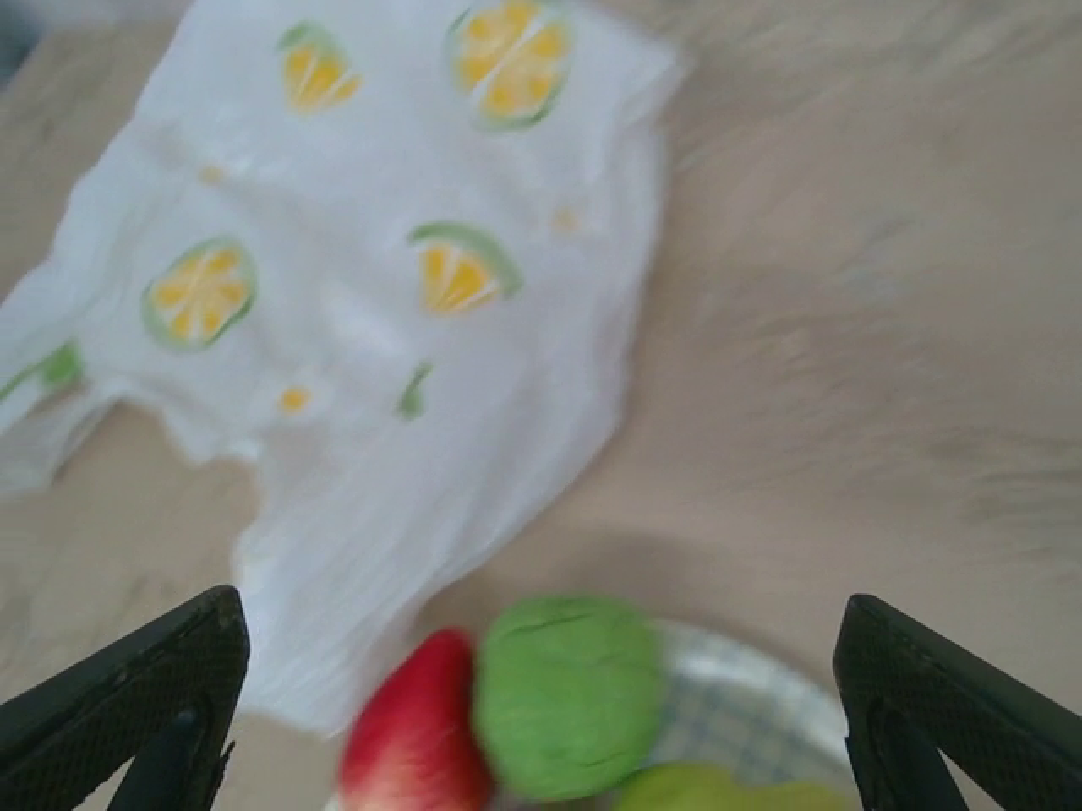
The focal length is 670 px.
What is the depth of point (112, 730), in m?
0.069
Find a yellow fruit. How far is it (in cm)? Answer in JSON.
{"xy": [205, 294], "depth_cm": 34.9}
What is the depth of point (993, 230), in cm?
32.1
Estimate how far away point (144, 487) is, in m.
0.372
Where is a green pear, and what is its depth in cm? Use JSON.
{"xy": [670, 786], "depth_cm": 20.1}
